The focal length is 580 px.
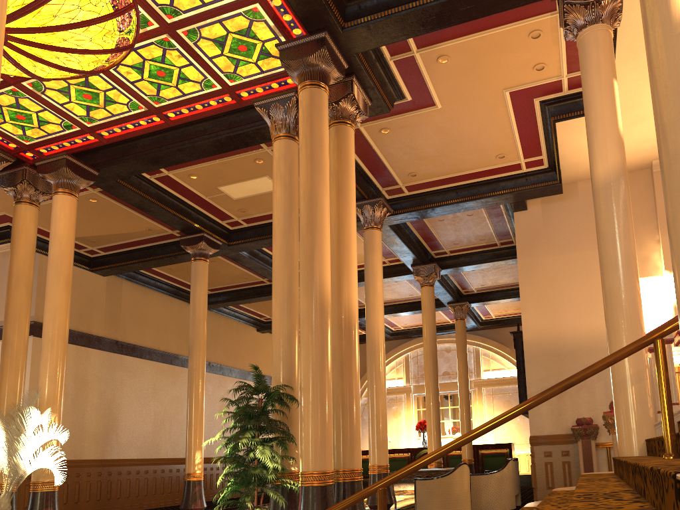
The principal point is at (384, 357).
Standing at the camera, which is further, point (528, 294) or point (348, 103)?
point (528, 294)

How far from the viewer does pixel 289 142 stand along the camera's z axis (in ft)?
25.6

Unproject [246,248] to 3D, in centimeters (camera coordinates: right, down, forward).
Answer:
(-321, -250, 1314)

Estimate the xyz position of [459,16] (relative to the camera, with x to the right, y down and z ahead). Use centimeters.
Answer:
(78, -385, 651)

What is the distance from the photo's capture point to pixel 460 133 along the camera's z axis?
9423mm

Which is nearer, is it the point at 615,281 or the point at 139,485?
the point at 615,281

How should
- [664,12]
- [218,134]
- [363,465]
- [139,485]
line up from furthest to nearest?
1. [363,465]
2. [139,485]
3. [218,134]
4. [664,12]

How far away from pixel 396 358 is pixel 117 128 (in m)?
16.2

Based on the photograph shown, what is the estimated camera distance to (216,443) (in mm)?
18444

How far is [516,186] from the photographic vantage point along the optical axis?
431 inches

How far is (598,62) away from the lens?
5973 mm

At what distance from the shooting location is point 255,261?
14.1m

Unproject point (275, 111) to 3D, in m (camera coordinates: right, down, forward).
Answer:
(-1.53, -3.33, 7.79)

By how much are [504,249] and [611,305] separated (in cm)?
938

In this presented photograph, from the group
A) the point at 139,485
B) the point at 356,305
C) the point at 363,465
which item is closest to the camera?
the point at 356,305

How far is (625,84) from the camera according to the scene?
8.53 meters

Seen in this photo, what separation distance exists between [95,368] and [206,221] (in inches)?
195

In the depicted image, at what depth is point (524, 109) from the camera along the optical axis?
886 cm

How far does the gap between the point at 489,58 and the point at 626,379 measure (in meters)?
4.85

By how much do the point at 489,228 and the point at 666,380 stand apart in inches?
417

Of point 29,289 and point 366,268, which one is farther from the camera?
point 366,268

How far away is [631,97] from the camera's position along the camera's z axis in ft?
29.1

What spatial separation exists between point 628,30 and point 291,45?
4318 millimetres
